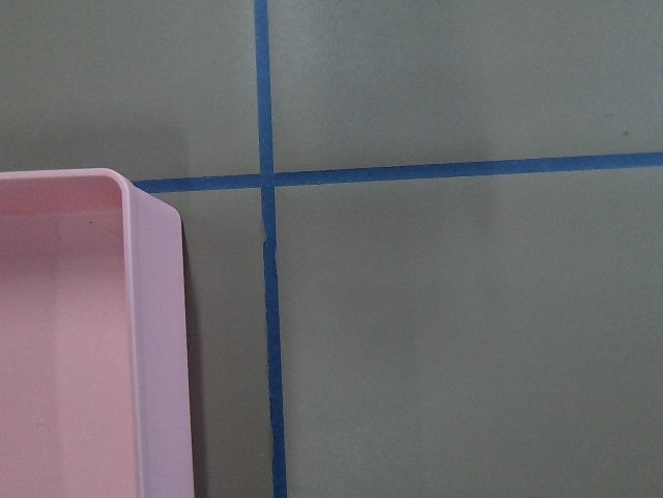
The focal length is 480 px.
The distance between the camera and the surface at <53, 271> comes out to 361 mm.
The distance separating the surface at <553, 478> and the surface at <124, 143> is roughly 403 mm.
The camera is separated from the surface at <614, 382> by 347 mm.
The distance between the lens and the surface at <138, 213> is 268 mm.
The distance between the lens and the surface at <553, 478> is 347 mm.
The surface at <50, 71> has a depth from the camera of 366 mm.
